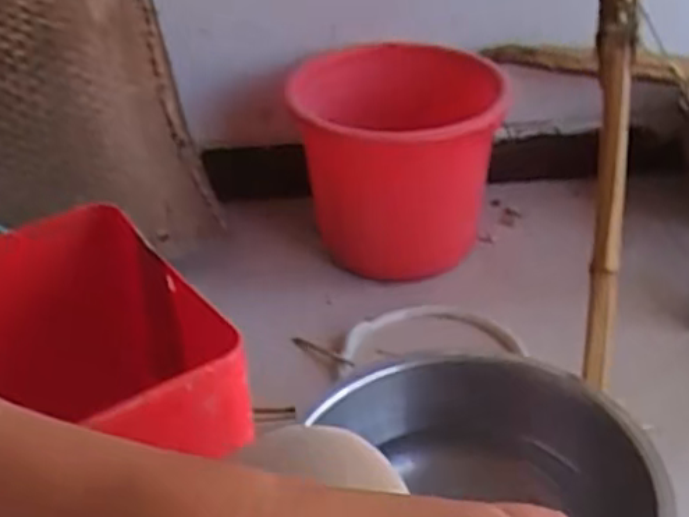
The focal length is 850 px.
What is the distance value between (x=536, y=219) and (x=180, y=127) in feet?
1.998

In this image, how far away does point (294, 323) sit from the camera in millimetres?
1223

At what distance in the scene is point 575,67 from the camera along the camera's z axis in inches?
56.59

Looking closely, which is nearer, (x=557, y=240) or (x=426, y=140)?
(x=426, y=140)

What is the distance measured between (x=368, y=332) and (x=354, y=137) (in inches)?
10.34

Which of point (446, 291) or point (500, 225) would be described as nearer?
point (446, 291)

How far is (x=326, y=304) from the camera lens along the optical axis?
1.217 metres

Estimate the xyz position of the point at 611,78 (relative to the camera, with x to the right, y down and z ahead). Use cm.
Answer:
(30.8, -20.7, 97.6)

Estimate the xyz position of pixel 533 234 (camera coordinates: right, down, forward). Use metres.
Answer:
(0.315, -0.039, 1.409)

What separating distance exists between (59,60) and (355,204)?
1.515 feet

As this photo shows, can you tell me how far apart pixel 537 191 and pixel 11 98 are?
33.65 inches

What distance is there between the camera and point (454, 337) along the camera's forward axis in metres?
1.170

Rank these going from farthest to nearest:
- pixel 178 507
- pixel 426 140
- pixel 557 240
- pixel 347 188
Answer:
1. pixel 557 240
2. pixel 347 188
3. pixel 426 140
4. pixel 178 507

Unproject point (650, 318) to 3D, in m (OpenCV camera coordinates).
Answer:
(0.465, 0.091, 1.273)

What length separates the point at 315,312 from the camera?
1.224m

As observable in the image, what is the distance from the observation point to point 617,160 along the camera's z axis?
996 mm

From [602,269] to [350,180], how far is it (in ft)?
1.320

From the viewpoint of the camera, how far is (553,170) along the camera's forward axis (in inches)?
59.19

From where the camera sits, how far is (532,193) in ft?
4.914

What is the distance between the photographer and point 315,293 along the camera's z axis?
1275 mm

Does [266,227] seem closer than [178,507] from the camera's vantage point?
No

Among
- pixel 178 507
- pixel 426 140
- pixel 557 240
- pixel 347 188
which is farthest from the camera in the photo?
pixel 557 240

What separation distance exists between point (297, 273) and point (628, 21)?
619 millimetres
